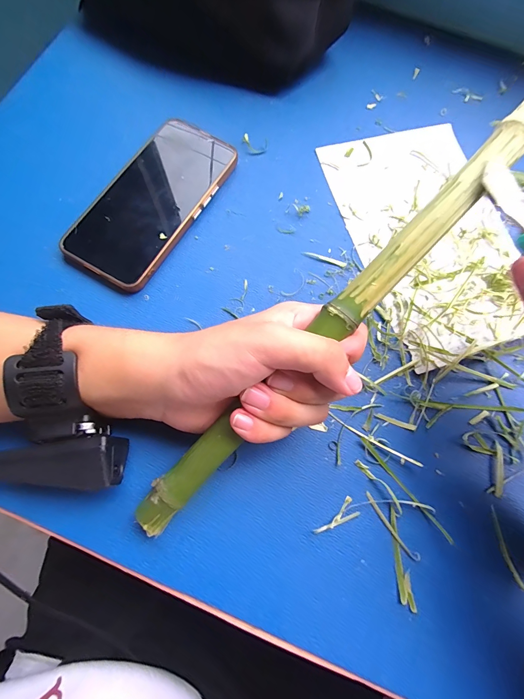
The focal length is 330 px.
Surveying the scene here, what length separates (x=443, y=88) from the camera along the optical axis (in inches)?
13.58

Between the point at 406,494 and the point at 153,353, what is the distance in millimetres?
194

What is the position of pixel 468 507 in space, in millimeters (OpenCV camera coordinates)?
(145, 110, 228)

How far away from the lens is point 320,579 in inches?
8.35

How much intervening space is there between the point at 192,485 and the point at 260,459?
54mm

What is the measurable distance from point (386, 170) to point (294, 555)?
0.335m

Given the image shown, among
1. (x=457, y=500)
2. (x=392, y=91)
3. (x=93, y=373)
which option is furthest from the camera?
(x=392, y=91)

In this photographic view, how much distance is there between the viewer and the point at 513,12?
0.346m

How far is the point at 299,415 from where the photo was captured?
0.187 meters

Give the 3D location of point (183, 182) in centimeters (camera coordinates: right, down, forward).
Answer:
(-6.7, -14.2, 27.8)

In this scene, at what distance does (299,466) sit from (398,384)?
9.8cm

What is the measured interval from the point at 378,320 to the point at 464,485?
135 millimetres

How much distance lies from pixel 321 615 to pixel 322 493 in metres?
0.071

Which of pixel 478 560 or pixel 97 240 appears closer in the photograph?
pixel 478 560

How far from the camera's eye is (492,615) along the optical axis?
0.692ft

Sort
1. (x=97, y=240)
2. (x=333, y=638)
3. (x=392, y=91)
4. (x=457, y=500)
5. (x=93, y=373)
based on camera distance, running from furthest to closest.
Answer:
1. (x=392, y=91)
2. (x=97, y=240)
3. (x=457, y=500)
4. (x=333, y=638)
5. (x=93, y=373)

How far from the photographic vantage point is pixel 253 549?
218 millimetres

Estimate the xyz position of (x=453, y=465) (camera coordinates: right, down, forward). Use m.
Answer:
(0.139, 0.084, 0.238)

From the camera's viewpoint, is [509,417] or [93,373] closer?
[93,373]

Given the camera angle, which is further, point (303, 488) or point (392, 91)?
point (392, 91)

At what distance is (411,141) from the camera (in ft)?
1.037

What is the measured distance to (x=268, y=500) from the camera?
0.226 m

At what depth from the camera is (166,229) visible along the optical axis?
0.874ft
